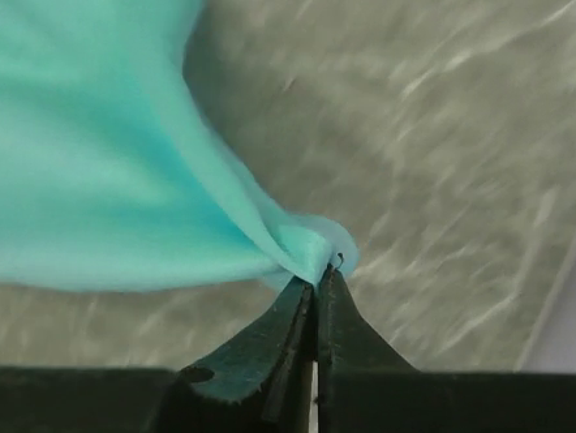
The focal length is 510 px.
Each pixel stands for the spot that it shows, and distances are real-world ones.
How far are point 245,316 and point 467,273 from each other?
0.17 m

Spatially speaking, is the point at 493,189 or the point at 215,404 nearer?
the point at 215,404

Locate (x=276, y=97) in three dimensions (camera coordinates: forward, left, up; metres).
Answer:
(0.374, 0.008, 0.087)

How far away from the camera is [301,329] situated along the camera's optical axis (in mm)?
103

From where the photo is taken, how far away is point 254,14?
371mm

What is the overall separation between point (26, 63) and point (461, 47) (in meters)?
0.30

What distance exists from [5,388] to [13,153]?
0.937 ft

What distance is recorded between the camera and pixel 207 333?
0.37 meters

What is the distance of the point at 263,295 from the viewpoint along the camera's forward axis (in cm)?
37.3

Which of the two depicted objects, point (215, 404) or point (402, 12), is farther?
point (402, 12)

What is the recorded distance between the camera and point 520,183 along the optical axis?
1.308 ft

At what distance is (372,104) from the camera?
383mm

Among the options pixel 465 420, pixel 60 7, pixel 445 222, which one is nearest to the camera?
pixel 465 420

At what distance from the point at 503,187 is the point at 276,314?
34.2cm

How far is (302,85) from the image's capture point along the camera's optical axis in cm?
37.6

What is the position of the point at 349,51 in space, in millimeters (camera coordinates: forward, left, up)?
(380, -46, 123)

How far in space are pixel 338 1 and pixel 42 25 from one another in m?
0.20

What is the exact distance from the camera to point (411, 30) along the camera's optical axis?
1.264 ft

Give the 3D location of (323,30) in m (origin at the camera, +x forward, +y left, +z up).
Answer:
(0.377, -0.027, 0.137)

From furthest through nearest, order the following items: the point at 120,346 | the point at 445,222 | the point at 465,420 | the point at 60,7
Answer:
the point at 445,222
the point at 120,346
the point at 60,7
the point at 465,420

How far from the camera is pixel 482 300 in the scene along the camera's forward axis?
39.7 centimetres

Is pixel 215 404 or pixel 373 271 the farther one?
pixel 373 271

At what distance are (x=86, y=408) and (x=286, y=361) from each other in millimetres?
52
